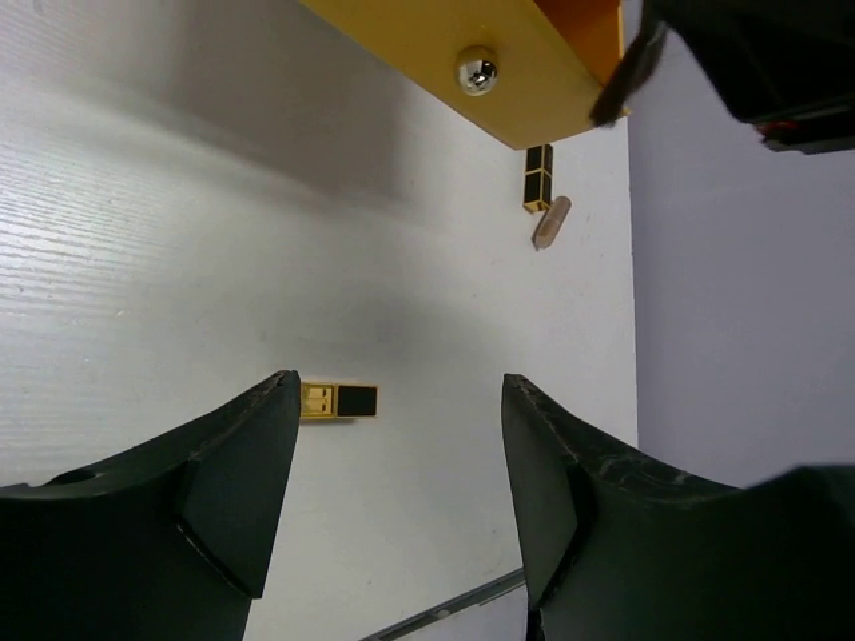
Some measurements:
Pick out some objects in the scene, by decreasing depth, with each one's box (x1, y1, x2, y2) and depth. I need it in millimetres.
- brown capsule-shaped object: [532, 196, 572, 250]; 581 mm
- black and yellow block: [522, 144, 553, 214]; 559 mm
- black and yellow block: [301, 382, 378, 419]; 320 mm
- yellow wooden drawer: [302, 0, 623, 148]; 261 mm

